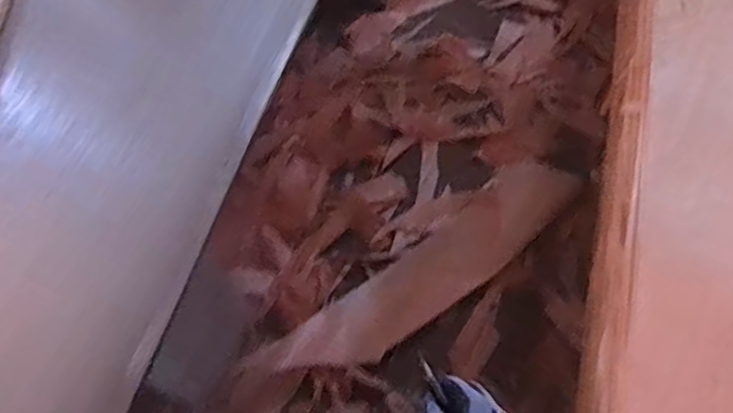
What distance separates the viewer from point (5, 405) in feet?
2.23

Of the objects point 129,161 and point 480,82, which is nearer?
point 129,161

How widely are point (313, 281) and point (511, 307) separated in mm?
482

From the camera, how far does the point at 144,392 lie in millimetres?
1353

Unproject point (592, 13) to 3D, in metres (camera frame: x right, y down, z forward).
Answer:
(0.696, -0.593, 1.864)

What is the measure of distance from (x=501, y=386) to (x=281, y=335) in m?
0.52

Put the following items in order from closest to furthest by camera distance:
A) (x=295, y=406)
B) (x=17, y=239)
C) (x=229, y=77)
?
(x=17, y=239) < (x=229, y=77) < (x=295, y=406)

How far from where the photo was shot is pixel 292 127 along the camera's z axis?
65.52 inches

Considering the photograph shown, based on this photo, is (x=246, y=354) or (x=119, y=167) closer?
(x=119, y=167)

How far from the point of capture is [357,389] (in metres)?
1.37

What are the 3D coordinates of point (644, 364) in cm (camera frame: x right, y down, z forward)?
(31.8, 18.1, 69.2)

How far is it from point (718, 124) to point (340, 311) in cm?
90.4

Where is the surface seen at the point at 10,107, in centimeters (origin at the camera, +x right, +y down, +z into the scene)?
(-52.6, -14.6, 89.4)

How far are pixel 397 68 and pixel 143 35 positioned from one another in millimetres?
1011

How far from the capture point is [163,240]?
30.90 inches

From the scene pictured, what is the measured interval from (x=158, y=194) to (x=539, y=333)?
36.98 inches

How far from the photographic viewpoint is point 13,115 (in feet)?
2.92

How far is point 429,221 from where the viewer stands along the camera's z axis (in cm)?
161.5

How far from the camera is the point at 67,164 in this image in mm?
854

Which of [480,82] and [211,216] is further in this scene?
[480,82]

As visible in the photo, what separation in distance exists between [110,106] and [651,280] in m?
0.78

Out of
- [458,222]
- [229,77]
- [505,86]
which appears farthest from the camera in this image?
[505,86]

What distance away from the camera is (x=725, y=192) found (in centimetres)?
80.4
